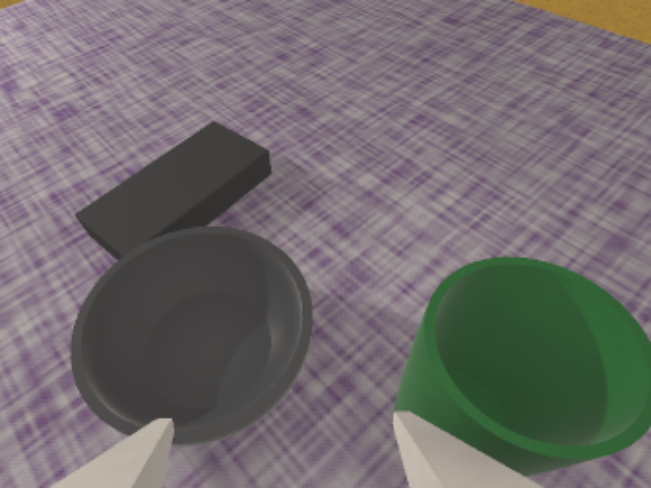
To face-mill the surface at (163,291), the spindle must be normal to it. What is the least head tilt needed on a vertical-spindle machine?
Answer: 43°
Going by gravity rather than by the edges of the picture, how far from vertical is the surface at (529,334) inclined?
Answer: 3°
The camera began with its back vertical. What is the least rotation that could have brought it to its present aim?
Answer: 51°
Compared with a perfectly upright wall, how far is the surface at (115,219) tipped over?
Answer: 90°
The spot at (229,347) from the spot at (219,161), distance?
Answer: 126 mm
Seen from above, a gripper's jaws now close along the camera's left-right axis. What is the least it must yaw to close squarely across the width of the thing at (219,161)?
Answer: 37°
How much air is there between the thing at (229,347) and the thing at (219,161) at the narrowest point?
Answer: 11 mm
